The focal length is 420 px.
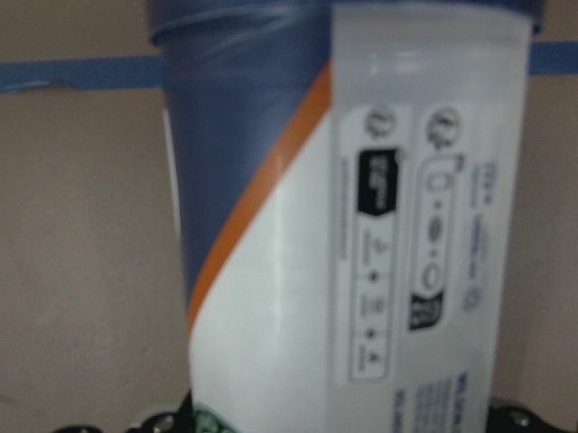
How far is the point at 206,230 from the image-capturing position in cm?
7.0

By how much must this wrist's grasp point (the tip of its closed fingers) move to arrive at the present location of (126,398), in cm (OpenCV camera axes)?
(-7.5, 1.2, 0.1)

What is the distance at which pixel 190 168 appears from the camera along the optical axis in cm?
6.9

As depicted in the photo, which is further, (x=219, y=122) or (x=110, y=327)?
(x=110, y=327)

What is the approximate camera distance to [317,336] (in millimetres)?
67

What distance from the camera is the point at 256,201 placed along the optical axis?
0.062 meters

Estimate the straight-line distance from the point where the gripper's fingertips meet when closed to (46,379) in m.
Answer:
0.106

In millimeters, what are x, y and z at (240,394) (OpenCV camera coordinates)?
(-9, 32, 75)

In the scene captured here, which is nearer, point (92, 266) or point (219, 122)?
point (219, 122)

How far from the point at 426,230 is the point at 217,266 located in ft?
0.111

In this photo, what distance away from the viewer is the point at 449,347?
0.240 ft

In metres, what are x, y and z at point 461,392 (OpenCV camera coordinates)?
(0.034, 0.035, 0.083)

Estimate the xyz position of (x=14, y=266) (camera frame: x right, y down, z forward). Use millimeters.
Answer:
(-98, 17, 148)

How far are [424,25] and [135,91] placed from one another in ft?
0.331

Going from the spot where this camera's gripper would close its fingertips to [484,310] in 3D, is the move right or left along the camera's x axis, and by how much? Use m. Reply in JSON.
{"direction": "right", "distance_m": 0.028}

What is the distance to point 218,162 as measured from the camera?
0.064 metres

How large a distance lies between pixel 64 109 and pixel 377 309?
120 millimetres

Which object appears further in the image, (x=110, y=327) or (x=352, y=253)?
(x=110, y=327)

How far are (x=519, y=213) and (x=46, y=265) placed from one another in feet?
0.535

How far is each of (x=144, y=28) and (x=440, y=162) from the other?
0.344 feet

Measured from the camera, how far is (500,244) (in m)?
0.086

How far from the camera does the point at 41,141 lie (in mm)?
136

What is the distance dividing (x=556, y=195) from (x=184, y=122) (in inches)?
4.89

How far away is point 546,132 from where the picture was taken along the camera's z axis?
131 mm
